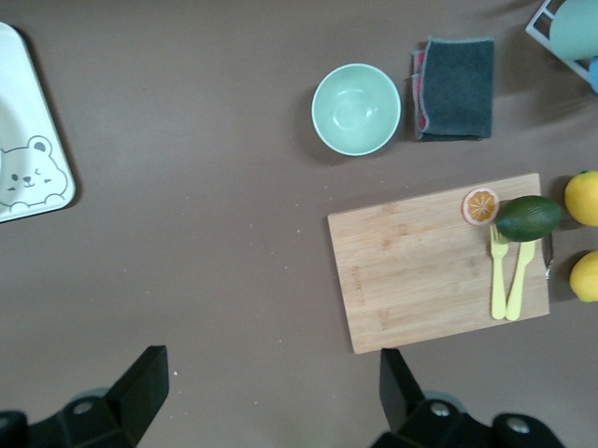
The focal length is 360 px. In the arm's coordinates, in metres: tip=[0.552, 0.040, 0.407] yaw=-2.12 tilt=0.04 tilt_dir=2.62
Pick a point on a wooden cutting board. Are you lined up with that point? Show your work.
Wooden cutting board: at (414, 265)
Spot straight below the gripper: (291, 222)
Gap right in the image ≈ 0.192 m
Gap up in the image ≈ -0.069 m
Image right, in the arm's axes = (cos(yaw), sin(yaw)) = (cos(-2.12), sin(-2.12)) = (-0.522, -0.853)
Image up, in the arm's axes = (-sin(yaw), cos(yaw)) = (0.853, -0.522)
Move = gap right · image right + gap up · image up = 0.192 · (-0.522, -0.853) + (-0.069) · (0.853, -0.522) = (-0.159, -0.128) m
Goal = tip + move = (0.552, 0.040) + (-0.159, -0.128) = (0.393, -0.088) m
Length of the move = √((-0.159)² + (-0.128)²) = 0.204 m
Lined up (within 0.02 m)? 0.204 ≥ 0.02, so no
